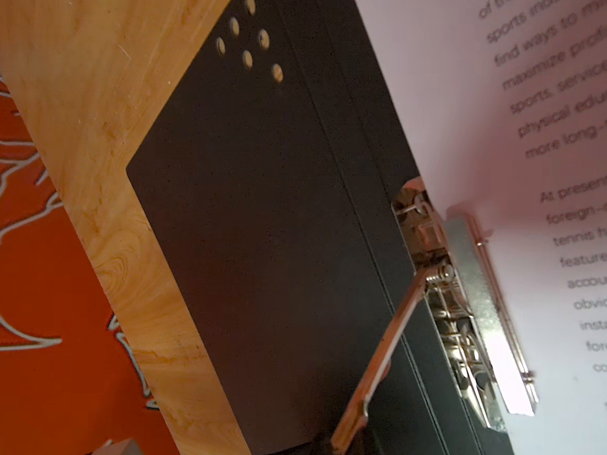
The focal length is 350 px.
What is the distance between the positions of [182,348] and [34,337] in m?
0.31

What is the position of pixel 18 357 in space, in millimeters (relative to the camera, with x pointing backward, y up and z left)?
(-544, -173, 397)

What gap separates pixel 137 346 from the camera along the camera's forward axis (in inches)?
20.80

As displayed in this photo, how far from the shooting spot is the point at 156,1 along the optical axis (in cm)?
22.4

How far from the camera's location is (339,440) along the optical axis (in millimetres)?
90

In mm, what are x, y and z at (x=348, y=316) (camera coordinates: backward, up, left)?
(-177, -43, -24)

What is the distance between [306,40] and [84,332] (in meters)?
0.60

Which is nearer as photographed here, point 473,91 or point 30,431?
point 473,91

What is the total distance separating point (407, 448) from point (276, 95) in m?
0.18

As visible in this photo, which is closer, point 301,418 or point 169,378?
point 301,418

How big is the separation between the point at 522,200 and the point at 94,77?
348 mm

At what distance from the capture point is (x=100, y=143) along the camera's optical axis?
0.37 metres

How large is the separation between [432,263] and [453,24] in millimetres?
75

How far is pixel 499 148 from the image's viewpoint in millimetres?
105

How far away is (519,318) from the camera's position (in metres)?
0.11

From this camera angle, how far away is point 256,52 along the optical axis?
0.17 meters

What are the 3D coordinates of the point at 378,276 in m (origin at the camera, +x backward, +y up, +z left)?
(-0.155, -0.021, -0.034)

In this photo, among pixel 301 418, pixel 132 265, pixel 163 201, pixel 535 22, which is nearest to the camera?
pixel 535 22

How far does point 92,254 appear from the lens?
1.799ft

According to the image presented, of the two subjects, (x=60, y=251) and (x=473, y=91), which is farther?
(x=60, y=251)

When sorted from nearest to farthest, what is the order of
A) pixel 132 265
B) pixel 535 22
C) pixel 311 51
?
1. pixel 535 22
2. pixel 311 51
3. pixel 132 265

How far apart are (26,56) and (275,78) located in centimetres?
43.5

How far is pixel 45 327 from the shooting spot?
1.868ft
